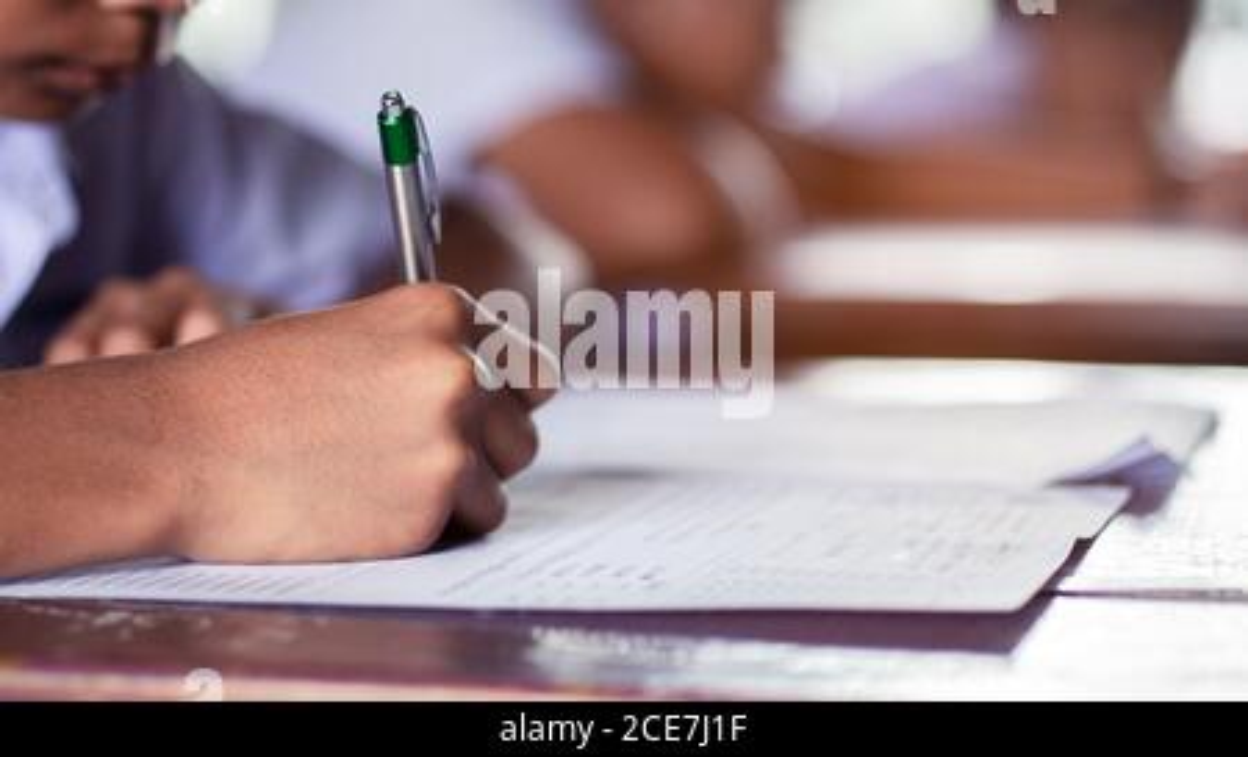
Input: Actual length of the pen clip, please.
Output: 4 centimetres
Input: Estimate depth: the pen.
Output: 85 centimetres
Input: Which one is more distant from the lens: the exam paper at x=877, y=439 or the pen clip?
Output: the exam paper
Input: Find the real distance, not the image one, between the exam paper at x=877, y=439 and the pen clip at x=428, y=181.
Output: 21 centimetres
